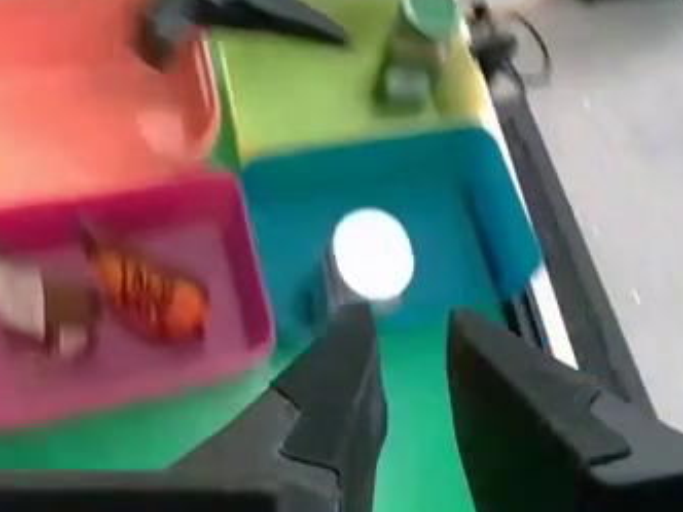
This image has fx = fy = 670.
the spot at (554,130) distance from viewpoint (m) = 1.7
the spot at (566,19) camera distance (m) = 1.8
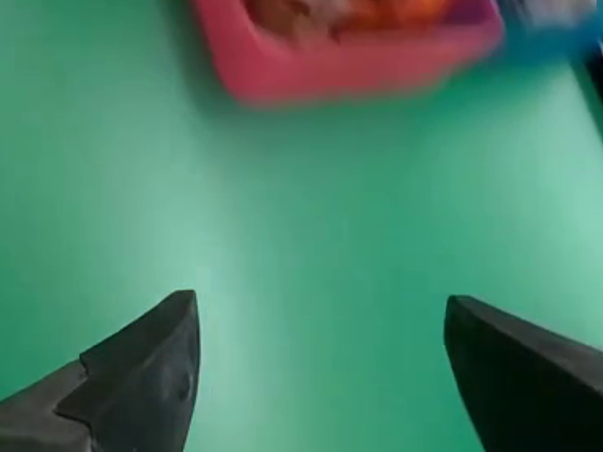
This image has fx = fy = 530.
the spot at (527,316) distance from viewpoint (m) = 0.4
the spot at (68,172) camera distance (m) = 0.3
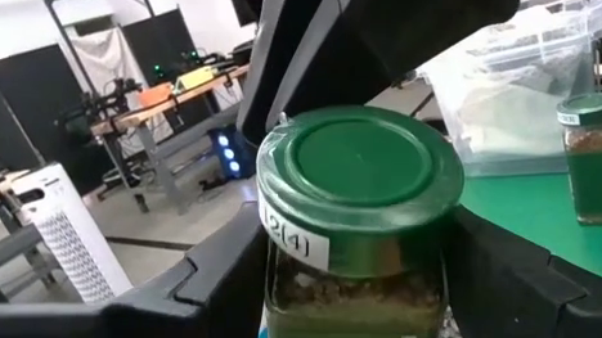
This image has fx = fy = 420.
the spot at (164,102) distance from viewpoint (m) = 3.1
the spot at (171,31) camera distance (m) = 4.0
